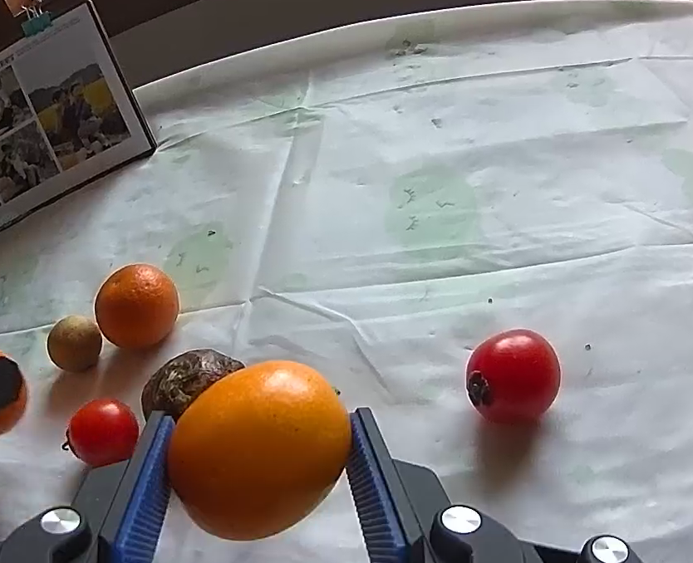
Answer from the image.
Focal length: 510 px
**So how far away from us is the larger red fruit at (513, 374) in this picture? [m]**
0.137 meters.

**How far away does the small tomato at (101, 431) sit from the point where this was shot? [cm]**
Its depth is about 16.1 centimeters.

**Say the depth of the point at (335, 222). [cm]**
Roughly 24.6 centimeters.

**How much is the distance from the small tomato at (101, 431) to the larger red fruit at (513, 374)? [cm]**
Straight line: 13.8 centimeters.

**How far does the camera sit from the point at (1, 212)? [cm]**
Somewhere near 36.5 centimeters.

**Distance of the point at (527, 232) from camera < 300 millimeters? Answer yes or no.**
yes

